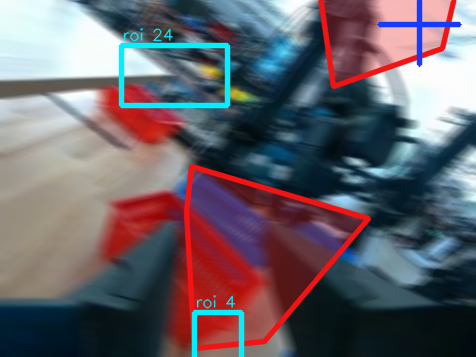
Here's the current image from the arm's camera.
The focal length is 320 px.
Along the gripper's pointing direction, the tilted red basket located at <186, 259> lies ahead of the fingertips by 23 centimetres.
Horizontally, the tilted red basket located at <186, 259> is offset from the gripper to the left.
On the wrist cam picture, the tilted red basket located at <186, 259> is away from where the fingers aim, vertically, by 16 centimetres down.
